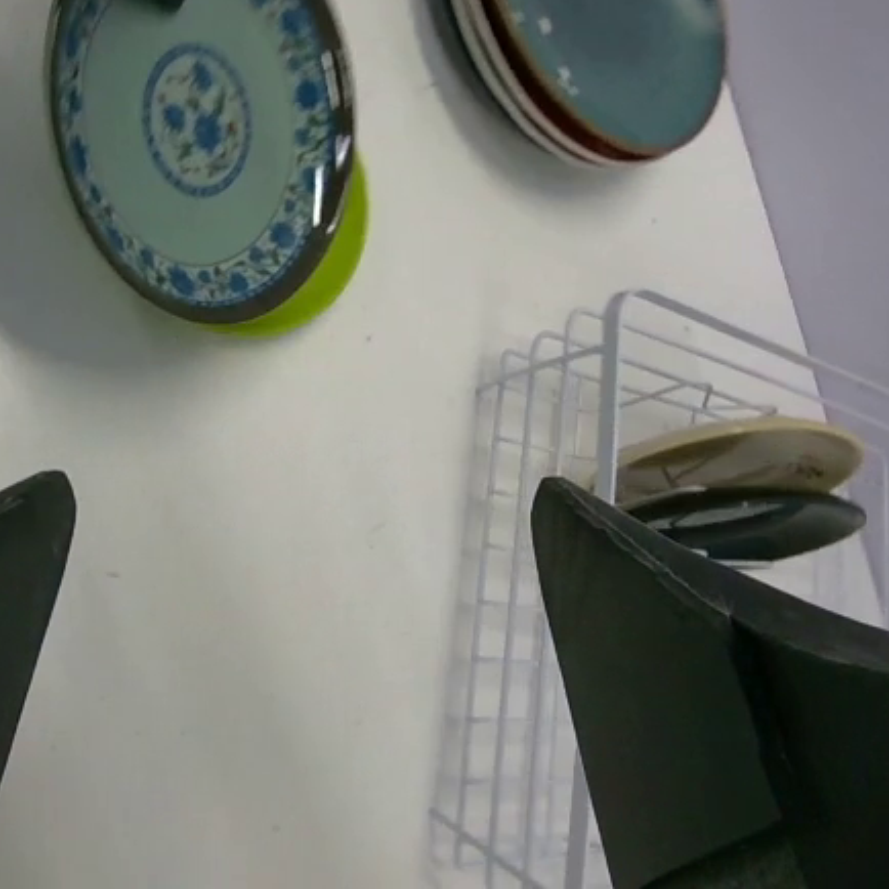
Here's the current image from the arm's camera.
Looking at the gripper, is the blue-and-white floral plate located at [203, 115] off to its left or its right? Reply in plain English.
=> In this image, the blue-and-white floral plate located at [203, 115] sits on the gripper's left.
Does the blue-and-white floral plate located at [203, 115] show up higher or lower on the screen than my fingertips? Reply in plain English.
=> The blue-and-white floral plate located at [203, 115] is higher in the image.
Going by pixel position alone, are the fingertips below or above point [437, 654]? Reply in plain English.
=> The fingertips appear above point [437, 654] in the picture.
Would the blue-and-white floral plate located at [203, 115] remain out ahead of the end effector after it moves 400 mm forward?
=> nope
